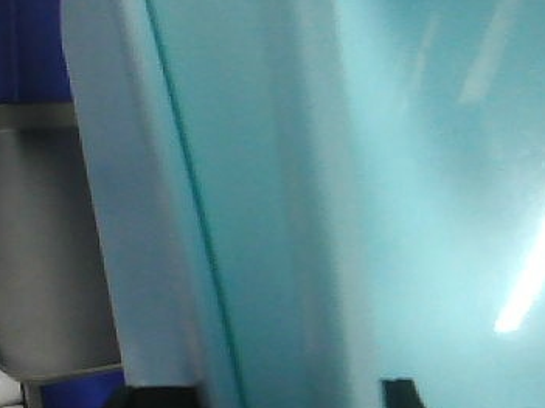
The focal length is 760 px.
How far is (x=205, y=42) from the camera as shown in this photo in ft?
0.340

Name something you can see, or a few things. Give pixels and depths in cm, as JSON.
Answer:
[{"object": "pale blue bin", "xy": [517, 106], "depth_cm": 22.5}]

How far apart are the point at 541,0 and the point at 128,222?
0.141 m

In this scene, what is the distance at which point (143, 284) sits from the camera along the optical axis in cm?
15.4

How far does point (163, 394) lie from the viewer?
10.3cm

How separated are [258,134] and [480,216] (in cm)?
14.1

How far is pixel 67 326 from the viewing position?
0.484 m

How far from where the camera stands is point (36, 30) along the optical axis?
52.6 cm

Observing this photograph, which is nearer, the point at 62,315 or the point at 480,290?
the point at 480,290

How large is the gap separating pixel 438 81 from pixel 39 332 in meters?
0.339

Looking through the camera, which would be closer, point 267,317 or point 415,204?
point 267,317

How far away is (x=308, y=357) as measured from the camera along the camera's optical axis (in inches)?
3.50

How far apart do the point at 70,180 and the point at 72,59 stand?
339 mm

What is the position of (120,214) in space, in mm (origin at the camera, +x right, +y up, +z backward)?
(-35, -2, -173)

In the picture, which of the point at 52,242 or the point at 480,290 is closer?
the point at 480,290

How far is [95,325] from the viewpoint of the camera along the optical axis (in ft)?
1.603

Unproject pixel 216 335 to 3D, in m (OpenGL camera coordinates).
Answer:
(-0.007, -0.016, -0.094)

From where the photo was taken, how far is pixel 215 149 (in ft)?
0.329
